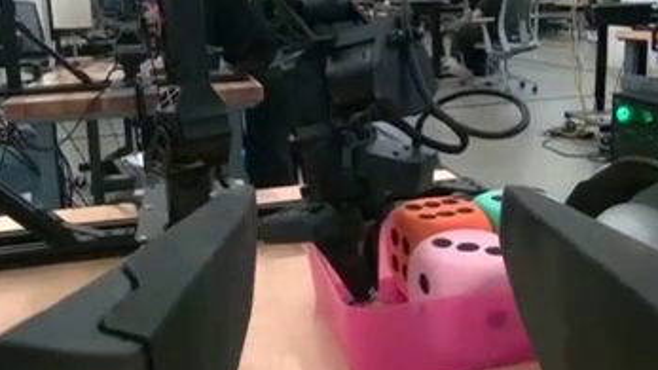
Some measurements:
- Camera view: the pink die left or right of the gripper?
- Relative to the end effector, the pink die falls on the right.
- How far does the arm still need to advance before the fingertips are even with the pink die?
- The remaining forward travel before the fingers are even with the pink die is 300 mm.
